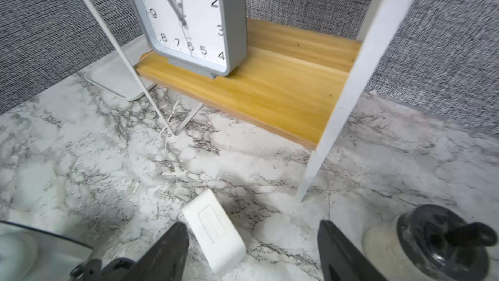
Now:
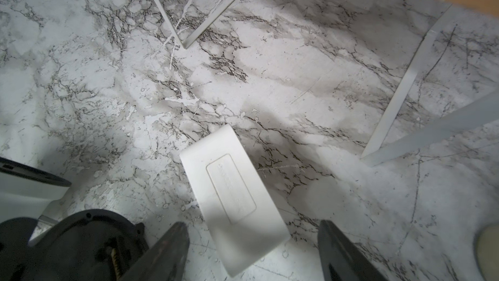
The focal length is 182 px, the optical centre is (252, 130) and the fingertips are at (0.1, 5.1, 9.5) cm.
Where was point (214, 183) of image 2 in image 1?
[203, 222]
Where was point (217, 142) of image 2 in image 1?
[203, 200]
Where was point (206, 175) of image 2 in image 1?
[198, 219]
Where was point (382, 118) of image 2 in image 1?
[306, 169]
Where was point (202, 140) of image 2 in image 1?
[192, 200]
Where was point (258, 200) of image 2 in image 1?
[227, 228]
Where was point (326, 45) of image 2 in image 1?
[268, 126]
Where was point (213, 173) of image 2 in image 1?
[202, 217]
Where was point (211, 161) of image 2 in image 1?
[200, 211]
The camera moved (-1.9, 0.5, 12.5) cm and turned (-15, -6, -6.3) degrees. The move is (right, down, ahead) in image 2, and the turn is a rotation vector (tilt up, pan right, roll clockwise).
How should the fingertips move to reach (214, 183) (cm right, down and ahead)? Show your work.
Same point in image 1: (203, 222)
Lens distortion: small, but non-square pixels can throw off triangulation
Depth ≈ 11.5 cm
Right of the camera ≈ -2.4 cm
Down from the camera ≈ 3.1 cm
From the fingertips = (right, down, depth) − fingertips = (-2.4, 3.1, 11.5) − (0.1, 5.1, 9.5) = (-2.5, -2.0, 2.0) cm
Is that point where the fingertips would close? no
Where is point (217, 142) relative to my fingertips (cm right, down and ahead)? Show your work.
Same point in image 1: (203, 200)
Lens distortion: small
Without the rotation = (203, 200) rotated by (15, 6, 6.3) degrees = (221, 144)
Shift in x = 221 − 217 = 4 px, too small to triangulate
Depth ≈ 12.5 cm
Right of the camera = (x − centre x) × depth ÷ focal length = (217 − 252) × 12.5 ÷ 182 = -2.4 cm
Down from the camera = (y − centre y) × depth ÷ focal length = (142 − 130) × 12.5 ÷ 182 = 0.8 cm
From the fingertips = (right, down, depth) − fingertips = (-2.4, 0.8, 12.5) − (0.1, 5.1, 9.5) = (-2.5, -4.3, 3.0) cm
Is that point where the fingertips would close? no
